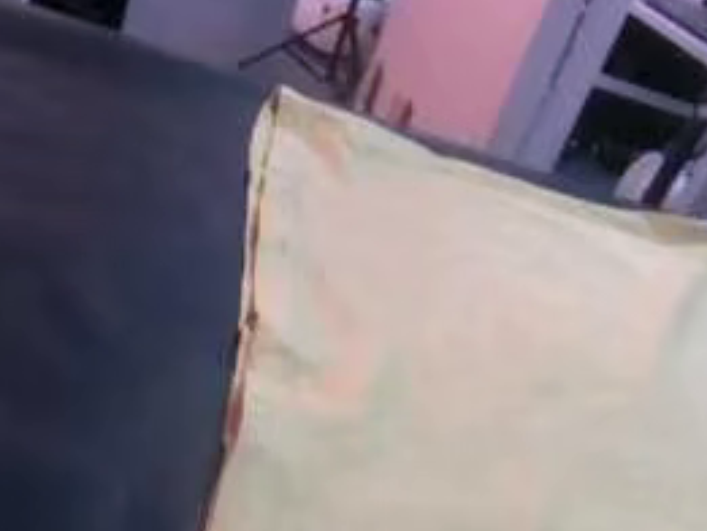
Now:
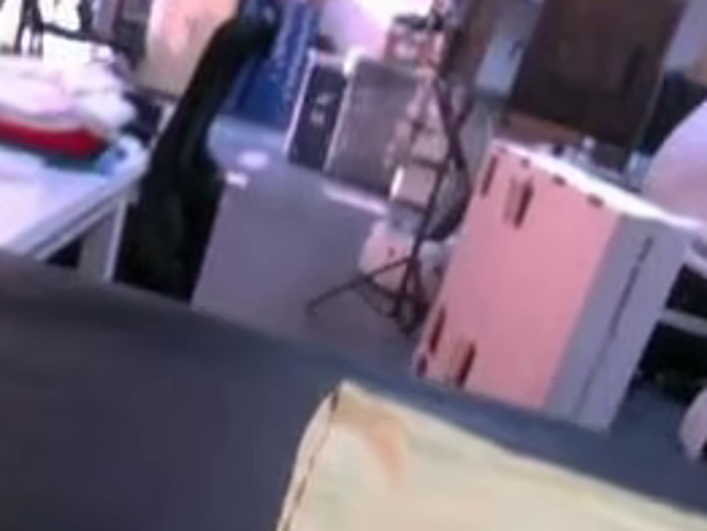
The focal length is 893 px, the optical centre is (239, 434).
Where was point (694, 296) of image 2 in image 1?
[636, 60]
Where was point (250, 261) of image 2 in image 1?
[174, 16]
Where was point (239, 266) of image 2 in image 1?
[163, 22]
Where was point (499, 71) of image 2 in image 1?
out of view
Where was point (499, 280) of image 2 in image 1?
[440, 29]
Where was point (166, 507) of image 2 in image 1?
[97, 230]
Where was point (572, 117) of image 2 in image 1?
out of view
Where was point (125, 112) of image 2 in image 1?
out of view
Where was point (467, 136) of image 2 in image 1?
out of view
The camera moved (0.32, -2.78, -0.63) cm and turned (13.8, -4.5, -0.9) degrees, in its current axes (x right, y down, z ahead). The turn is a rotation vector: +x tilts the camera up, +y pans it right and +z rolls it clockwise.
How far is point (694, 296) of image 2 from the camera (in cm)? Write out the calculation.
Same point in image 1: (636, 60)
Lens distortion: small
Corrected for the turn = (636, 60) rotated by (-13.8, 4.5, 0.9) degrees = (697, 291)
Disparity in y = 291 − 296 = -5 px, too small to triangulate
Depth by eye ≈ 370.4 cm
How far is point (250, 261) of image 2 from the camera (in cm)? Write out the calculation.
Same point in image 1: (174, 16)
Lens distortion: small
Corrected for the turn = (174, 16) rotated by (-13.8, 4.5, 0.9) degrees = (251, 256)
Disparity in y = 256 − 261 = -5 px, too small to triangulate
Depth by eye ≈ 384.7 cm
